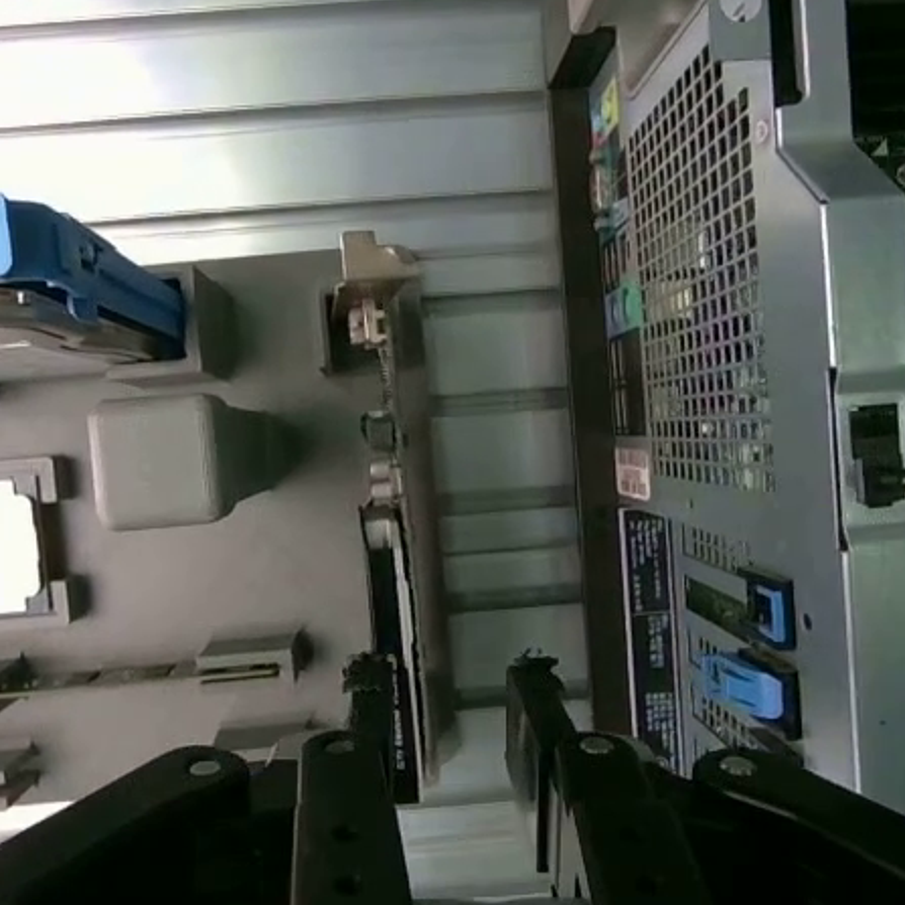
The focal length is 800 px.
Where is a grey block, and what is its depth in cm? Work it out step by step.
Pixel: (177, 462)
Opposite edges: (184, 395), (194, 522)
Size in pixels = sqrt((194 - 184)**2 + (522 - 395)**2) = 127 px
Actual size ~ 2.8 cm
Depth = focal length * actual size / size in pixels = 800 * 2.8 / 127 = 17.6 cm
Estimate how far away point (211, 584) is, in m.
0.31
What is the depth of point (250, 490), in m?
0.25
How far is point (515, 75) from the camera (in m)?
0.31
